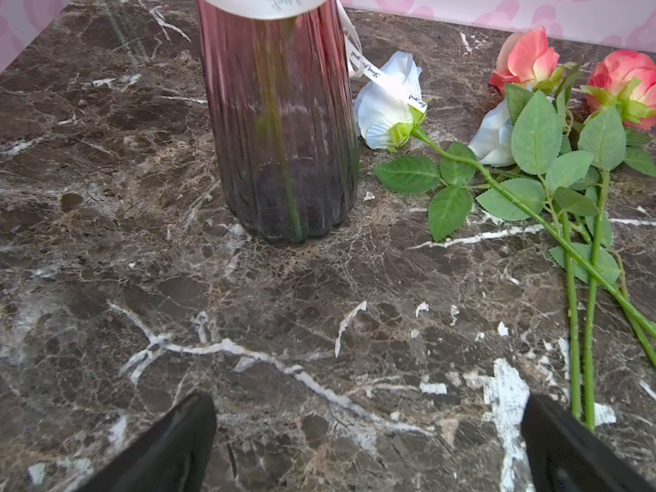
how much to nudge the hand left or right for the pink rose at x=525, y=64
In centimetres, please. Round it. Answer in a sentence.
Seen from the wrist camera, the pink rose at x=525, y=64 is offset from the fingertips by 17 cm to the right.
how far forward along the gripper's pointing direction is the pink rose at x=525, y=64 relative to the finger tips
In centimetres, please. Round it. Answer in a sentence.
In the gripper's forward direction, the gap from the tips to the pink rose at x=525, y=64 measures 31 cm.
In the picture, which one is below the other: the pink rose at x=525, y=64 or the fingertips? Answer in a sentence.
In the picture, the fingertips are below the pink rose at x=525, y=64.
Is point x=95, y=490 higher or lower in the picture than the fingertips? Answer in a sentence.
In the picture, point x=95, y=490 appears lower than the fingertips.
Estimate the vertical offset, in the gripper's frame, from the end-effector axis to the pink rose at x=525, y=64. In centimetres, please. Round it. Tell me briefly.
You'd move 7 cm up.
